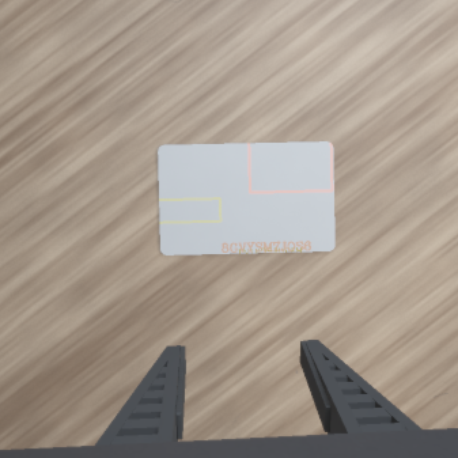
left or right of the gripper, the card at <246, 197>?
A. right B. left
A
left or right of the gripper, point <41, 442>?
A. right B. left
B
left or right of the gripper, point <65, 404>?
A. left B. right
A
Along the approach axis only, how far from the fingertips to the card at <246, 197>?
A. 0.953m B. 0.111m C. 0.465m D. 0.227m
B
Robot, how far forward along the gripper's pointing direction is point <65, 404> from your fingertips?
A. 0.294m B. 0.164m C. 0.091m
C
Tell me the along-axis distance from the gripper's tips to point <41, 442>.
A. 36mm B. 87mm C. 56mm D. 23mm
B
